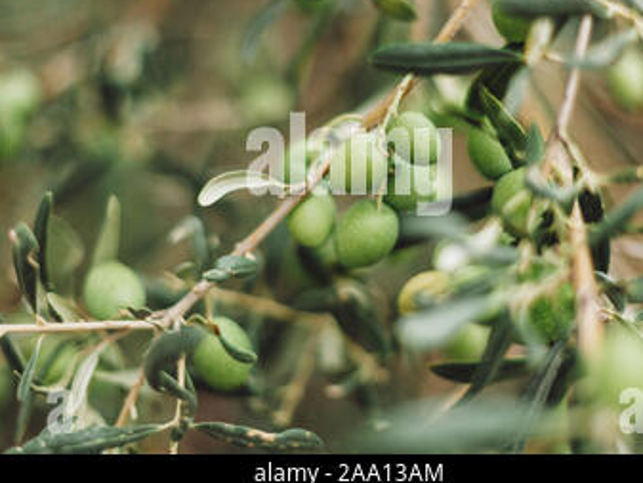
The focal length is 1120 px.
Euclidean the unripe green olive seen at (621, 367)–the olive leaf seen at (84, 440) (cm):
16.0
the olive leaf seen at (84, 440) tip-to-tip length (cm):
4.7
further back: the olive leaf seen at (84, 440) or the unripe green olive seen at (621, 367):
olive leaf
